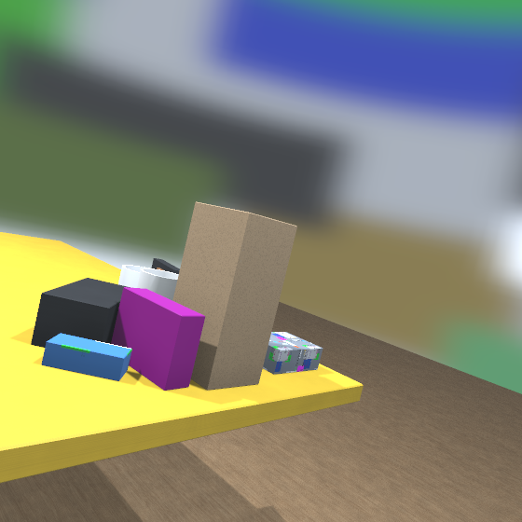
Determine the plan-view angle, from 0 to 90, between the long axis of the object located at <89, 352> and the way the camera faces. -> approx. 86 deg
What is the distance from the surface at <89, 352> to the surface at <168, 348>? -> approx. 85 mm
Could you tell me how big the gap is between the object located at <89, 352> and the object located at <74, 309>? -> approx. 16 mm
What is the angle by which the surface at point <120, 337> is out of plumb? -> approx. 0 deg
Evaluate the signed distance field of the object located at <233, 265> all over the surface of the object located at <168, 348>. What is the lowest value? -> approx. 18 mm
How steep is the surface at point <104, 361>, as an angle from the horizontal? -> approx. 90 deg
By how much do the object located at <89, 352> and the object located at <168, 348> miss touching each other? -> approx. 10 mm
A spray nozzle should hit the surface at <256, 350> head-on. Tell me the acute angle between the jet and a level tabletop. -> approx. 0 deg
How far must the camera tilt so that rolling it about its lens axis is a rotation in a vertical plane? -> approx. 4 deg
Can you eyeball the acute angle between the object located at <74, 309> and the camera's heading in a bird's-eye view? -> approx. 4 deg
